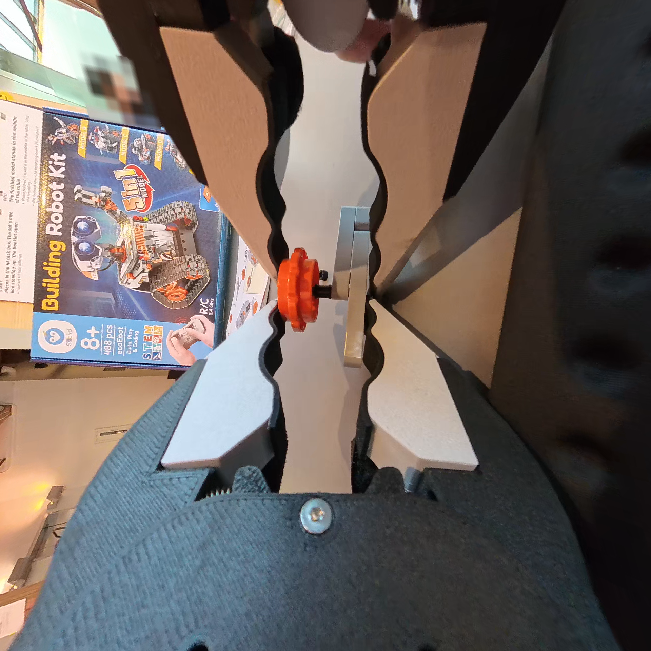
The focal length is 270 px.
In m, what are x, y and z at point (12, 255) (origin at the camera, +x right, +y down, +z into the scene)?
(-0.460, -0.102, 0.402)

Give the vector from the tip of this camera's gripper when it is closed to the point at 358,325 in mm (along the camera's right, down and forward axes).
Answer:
(15, 14, -34)

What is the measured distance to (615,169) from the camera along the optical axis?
0.060m

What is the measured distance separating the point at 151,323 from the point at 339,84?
348 mm

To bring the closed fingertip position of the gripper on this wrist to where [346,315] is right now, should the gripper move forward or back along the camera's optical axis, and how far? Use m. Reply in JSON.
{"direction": "forward", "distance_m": 0.020}

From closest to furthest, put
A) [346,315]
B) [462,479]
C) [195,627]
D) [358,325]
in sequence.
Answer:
[195,627]
[462,479]
[358,325]
[346,315]

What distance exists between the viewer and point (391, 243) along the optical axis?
0.105 meters

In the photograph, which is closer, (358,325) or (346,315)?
(358,325)

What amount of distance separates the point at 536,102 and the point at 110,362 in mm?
469

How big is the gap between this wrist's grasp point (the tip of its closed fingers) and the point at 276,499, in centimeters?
11.1

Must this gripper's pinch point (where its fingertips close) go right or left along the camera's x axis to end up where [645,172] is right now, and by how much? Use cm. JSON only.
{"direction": "right", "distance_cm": 6.7}

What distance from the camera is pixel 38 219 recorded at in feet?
1.129

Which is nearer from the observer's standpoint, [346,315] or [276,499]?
[276,499]

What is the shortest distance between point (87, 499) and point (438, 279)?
0.129 meters

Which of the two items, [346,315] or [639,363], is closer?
[639,363]

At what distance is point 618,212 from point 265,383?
3.76 inches

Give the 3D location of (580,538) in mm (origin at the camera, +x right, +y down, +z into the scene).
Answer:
(58, 48, 62)

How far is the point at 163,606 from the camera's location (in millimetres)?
40

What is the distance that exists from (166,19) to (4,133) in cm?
56.8

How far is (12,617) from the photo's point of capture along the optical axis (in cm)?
217.5

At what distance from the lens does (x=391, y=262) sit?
0.113 meters

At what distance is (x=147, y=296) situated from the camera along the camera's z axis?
1.210 ft

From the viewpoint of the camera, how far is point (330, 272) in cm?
19.0

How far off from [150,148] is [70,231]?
0.491 feet

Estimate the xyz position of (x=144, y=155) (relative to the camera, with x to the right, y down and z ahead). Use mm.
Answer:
(-238, -224, 359)

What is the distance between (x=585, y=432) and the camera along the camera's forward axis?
62 mm

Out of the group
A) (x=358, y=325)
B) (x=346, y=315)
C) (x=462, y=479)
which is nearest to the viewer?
(x=462, y=479)
